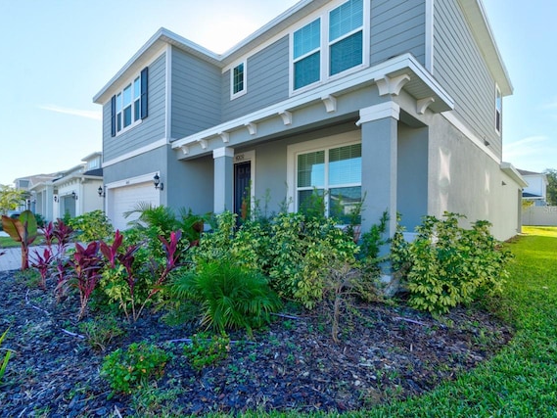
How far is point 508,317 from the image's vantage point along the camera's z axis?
11.8ft

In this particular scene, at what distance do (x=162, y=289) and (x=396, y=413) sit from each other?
103 inches

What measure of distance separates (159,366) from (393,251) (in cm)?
329

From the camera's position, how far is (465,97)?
7.10m

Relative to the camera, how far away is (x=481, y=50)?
27.1 ft

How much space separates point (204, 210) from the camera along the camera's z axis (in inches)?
349

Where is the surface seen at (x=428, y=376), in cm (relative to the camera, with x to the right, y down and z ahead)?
(125, 140, 239)

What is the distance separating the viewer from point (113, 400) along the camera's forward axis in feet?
6.57

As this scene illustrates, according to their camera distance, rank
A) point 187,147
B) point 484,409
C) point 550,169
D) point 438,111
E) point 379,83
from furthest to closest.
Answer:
point 550,169 → point 187,147 → point 438,111 → point 379,83 → point 484,409

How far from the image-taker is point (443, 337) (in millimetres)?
3089

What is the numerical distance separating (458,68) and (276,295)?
260 inches

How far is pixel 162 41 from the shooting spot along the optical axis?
25.9 ft

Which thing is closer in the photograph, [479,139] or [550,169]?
[479,139]

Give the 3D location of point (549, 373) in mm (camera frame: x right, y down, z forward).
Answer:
(2230, 1354, 2355)

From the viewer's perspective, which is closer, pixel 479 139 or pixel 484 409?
pixel 484 409

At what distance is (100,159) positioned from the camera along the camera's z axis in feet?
61.4

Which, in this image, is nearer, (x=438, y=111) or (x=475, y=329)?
(x=475, y=329)

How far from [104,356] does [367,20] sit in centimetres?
687

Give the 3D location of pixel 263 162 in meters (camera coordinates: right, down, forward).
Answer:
(-0.41, -1.27, 7.86)

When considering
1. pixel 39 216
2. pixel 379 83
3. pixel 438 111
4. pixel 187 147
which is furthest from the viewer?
pixel 39 216

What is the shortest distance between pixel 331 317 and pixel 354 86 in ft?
11.1

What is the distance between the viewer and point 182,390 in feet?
6.92

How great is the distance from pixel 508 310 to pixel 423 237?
1.37 metres
